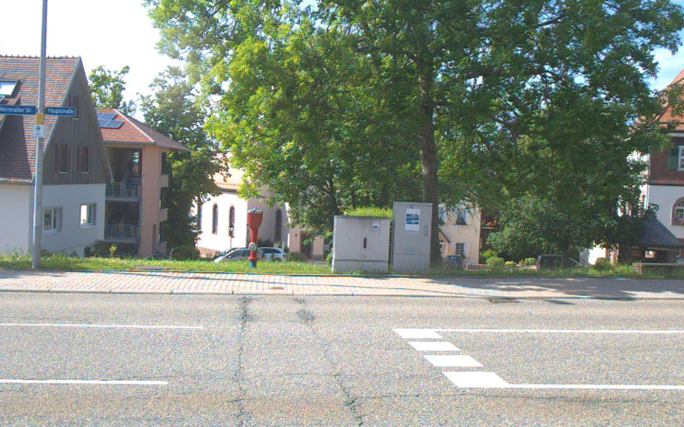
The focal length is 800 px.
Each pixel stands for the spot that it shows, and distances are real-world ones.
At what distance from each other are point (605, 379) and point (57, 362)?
5.16 m

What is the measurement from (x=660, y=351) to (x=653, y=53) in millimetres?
10348

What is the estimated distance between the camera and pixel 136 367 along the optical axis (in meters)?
7.38

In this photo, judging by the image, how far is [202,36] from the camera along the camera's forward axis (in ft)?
58.7

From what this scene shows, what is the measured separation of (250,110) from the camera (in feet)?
56.3

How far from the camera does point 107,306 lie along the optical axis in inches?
446

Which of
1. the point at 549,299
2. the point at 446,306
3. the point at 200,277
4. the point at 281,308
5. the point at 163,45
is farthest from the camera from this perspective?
the point at 163,45

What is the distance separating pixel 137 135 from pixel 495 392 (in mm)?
59273

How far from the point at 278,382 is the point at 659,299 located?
362 inches

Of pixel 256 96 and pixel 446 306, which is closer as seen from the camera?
pixel 446 306

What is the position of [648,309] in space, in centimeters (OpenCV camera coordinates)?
(473, 142, 1249)

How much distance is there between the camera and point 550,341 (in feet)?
31.1

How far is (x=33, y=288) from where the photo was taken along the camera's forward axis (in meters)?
13.1

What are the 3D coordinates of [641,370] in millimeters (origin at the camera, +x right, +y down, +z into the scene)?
(2944, 1471, 7949)

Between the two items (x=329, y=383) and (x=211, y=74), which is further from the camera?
(x=211, y=74)

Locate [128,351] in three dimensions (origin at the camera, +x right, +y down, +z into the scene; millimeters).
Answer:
(-2176, 1352, 8058)

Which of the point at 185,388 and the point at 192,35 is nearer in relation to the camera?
the point at 185,388

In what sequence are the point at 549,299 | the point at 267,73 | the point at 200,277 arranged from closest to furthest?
the point at 549,299 < the point at 200,277 < the point at 267,73

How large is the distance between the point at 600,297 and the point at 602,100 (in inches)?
190

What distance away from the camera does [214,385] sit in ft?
22.6

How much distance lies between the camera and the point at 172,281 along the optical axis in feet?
46.1

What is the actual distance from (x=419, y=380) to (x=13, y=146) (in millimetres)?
36055

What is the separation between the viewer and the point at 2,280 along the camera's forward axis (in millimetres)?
13826
